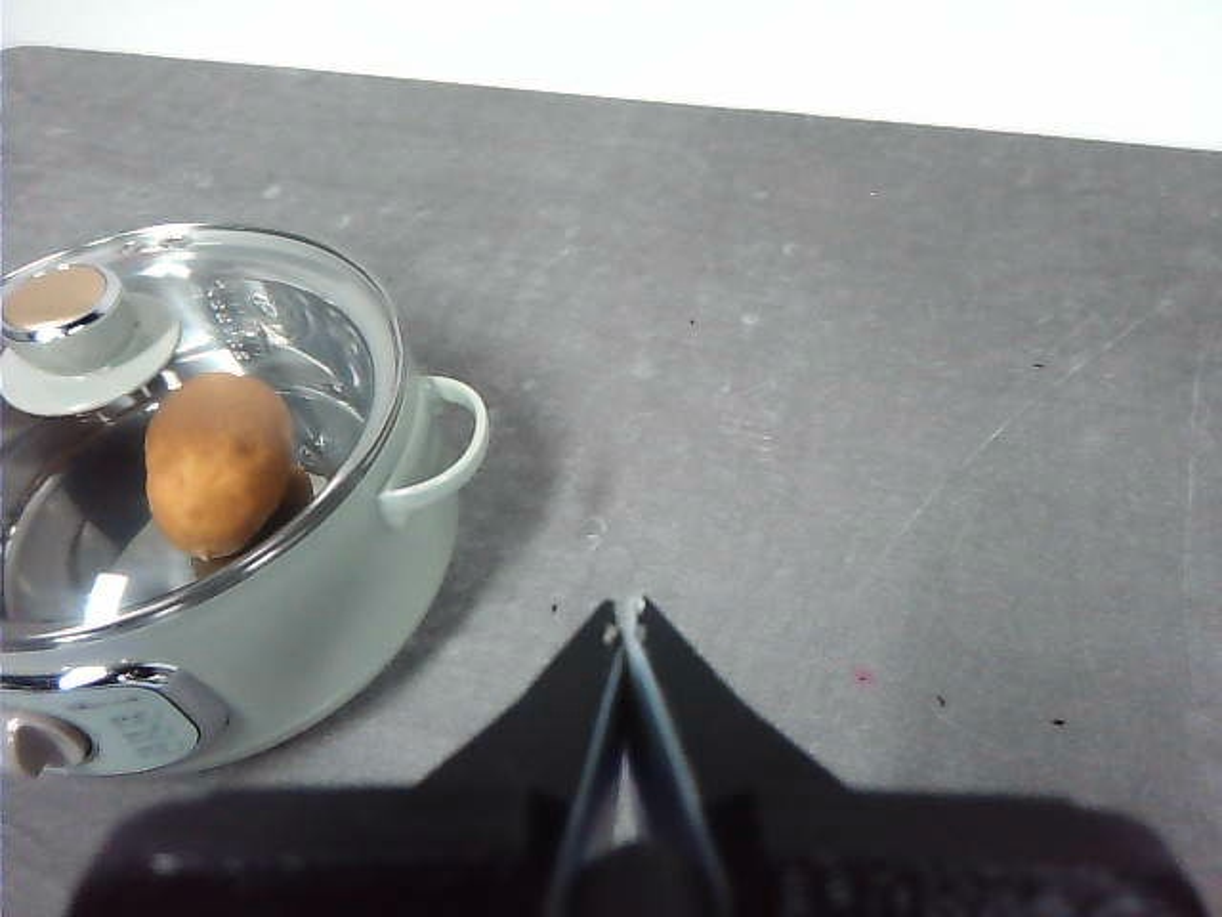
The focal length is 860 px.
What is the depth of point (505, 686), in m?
0.425
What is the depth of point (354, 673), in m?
0.386
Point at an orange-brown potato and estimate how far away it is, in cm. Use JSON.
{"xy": [218, 465], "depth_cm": 38.5}
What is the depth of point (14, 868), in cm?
37.6
